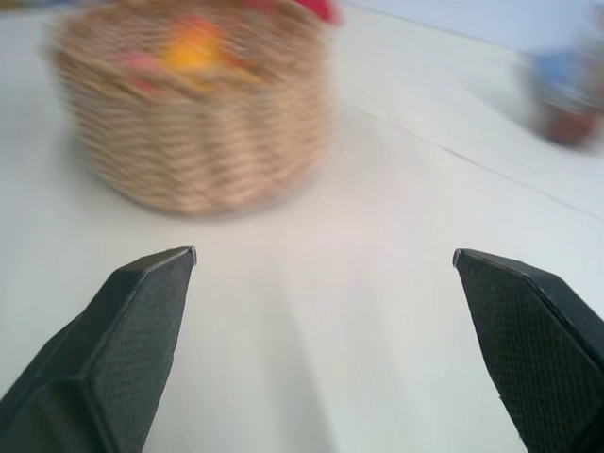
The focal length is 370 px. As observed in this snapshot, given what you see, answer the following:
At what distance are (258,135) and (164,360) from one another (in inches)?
6.31

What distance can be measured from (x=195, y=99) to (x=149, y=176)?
6.8 centimetres

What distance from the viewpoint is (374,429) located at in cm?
16.7

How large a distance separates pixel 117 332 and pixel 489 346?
0.256 ft

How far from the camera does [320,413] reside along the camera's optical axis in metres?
0.174

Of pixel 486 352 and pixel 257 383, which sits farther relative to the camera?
pixel 257 383

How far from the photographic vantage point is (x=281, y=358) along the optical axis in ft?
0.636

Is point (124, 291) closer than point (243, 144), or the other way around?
point (124, 291)

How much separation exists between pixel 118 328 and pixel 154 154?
0.605ft

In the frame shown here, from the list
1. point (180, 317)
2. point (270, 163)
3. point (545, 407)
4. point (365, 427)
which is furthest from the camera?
point (270, 163)

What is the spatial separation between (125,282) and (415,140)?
1.122ft

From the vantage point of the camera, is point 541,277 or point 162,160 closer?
point 541,277

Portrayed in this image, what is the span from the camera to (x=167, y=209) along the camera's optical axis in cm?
25.1

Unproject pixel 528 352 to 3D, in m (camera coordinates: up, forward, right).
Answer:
(-0.024, 0.070, 0.044)

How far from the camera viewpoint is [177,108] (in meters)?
0.201

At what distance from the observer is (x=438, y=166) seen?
13.03 inches

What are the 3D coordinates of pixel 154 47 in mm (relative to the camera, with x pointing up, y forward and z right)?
(149, 311, -120)

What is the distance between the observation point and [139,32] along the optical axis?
12.19 inches

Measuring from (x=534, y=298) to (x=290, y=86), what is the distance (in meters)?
0.181

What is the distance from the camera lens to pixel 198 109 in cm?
20.2

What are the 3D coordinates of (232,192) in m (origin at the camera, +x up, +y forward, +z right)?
(0.020, 0.232, -0.040)

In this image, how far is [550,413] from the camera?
0.212 feet

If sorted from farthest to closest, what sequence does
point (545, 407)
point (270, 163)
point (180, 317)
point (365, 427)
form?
point (270, 163)
point (365, 427)
point (180, 317)
point (545, 407)
